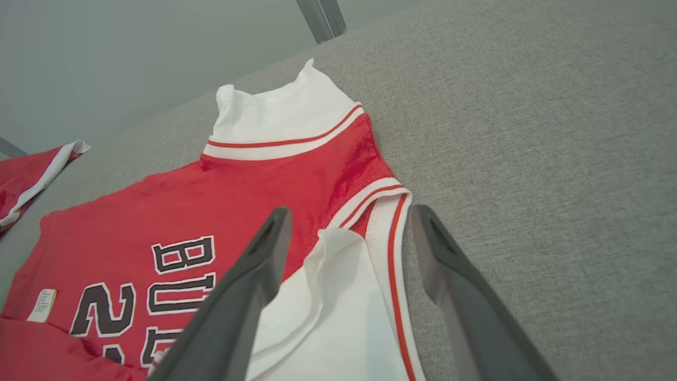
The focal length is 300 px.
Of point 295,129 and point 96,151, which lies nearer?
point 295,129

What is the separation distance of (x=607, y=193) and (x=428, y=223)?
0.413 feet

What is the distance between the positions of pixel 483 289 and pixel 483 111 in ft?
0.56

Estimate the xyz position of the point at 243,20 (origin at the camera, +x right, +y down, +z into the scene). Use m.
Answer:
(-0.198, -0.357, 0.619)

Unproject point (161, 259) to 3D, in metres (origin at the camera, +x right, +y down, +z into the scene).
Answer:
(-0.145, 0.057, 0.244)

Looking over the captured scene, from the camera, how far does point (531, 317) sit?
0.14 meters

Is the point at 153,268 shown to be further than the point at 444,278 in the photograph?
Yes

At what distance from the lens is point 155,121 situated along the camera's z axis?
442 mm

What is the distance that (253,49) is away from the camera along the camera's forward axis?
2.197 feet

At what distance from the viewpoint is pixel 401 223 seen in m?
0.18

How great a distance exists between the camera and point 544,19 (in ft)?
0.80

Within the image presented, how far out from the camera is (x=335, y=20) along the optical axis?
634 millimetres

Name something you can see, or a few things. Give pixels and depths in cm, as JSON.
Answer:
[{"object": "garment", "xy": [133, 216], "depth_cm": 29.1}]

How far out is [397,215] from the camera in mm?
181

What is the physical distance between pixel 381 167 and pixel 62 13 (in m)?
0.80

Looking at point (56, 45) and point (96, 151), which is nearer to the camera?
point (96, 151)

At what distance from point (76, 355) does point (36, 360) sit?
0.04 m

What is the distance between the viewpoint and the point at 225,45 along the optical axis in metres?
0.66
